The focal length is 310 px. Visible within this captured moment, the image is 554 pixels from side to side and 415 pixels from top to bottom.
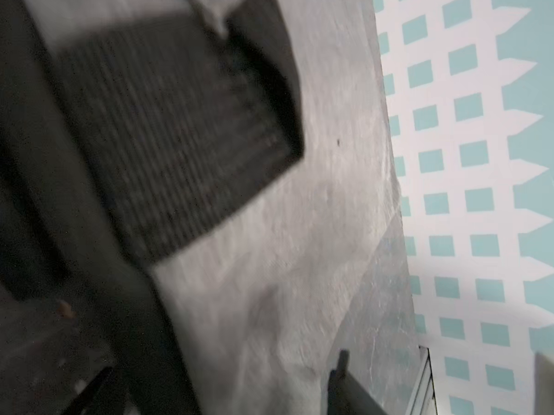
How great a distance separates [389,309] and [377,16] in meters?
0.412

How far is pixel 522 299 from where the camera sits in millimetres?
477

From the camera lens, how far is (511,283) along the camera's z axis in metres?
0.480

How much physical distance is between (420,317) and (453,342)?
4.9 cm

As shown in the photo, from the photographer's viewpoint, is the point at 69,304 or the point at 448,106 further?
the point at 448,106

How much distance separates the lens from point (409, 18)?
50.1 centimetres

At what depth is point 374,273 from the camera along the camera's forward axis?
1.175 ft

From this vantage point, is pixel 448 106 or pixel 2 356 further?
pixel 448 106

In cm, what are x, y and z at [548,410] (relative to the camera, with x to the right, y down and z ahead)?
(8.6, 6.2, 11.7)

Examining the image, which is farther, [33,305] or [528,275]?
[528,275]

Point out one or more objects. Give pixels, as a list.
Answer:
- black ribbed handle strap (183, 135)

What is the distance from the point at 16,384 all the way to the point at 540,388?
0.166m

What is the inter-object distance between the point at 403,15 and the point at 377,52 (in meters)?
0.081

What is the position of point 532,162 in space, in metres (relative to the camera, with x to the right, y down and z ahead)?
(0.312, -0.053, 0.455)

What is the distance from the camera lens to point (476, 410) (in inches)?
20.40

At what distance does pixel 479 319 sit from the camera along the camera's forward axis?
0.503 metres

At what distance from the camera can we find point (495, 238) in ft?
1.581

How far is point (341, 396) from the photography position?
86mm
